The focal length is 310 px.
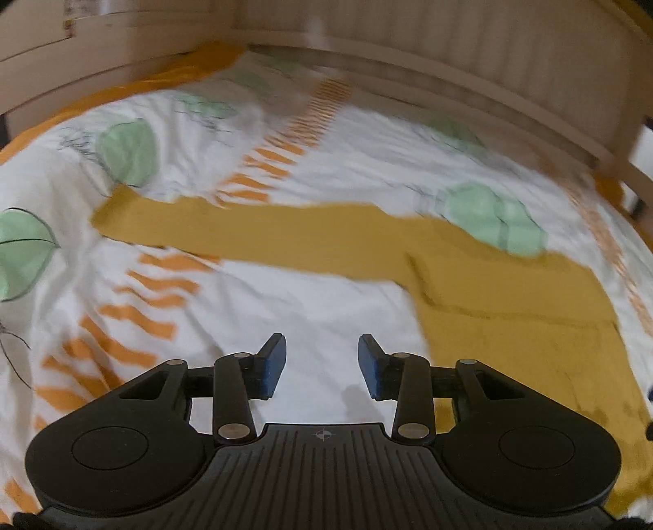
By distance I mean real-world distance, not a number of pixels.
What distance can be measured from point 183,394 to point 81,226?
0.31 meters

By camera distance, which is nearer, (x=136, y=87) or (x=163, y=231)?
(x=163, y=231)

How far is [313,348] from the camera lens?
9.38 inches

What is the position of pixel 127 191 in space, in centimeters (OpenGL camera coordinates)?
(-25.5, 10.6, -32.6)

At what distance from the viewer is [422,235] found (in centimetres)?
38.5

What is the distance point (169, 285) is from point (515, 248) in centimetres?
48.4

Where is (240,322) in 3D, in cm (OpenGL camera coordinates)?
(-6.7, -4.1, -23.9)

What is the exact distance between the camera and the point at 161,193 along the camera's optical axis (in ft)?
1.20

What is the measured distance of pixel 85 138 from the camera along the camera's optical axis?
0.29m

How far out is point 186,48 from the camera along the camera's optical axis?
69.0 cm

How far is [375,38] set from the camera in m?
0.88

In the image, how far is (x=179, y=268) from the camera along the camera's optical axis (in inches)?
10.44

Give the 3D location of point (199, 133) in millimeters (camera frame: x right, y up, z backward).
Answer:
(-215, 242, -460)

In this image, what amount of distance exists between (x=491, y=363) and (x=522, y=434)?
0.767ft

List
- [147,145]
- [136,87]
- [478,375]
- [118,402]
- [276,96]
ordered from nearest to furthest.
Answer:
1. [118,402]
2. [478,375]
3. [147,145]
4. [136,87]
5. [276,96]

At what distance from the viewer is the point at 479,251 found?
392 millimetres

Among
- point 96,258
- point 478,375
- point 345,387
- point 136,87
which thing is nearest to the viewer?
point 478,375

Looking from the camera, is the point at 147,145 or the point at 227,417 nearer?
the point at 227,417

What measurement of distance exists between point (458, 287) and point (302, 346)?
7.62 inches

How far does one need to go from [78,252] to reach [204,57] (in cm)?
79.2

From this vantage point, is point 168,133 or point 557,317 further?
point 168,133

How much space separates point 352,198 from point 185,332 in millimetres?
295

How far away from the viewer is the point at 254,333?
0.23 metres
